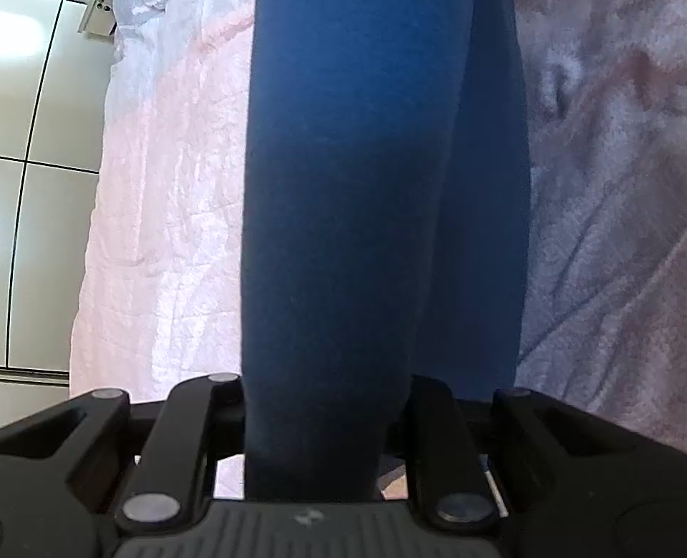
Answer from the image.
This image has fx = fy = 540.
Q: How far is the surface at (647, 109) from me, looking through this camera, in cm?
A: 20.2
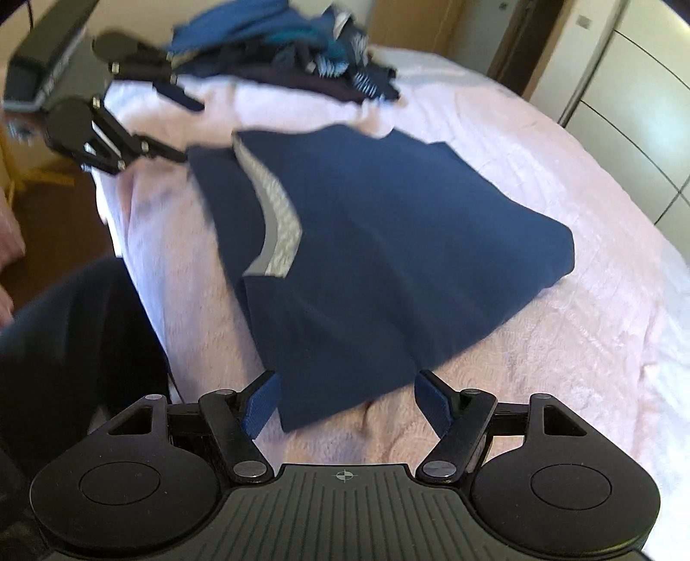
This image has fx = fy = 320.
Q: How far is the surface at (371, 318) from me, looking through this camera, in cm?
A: 21.0
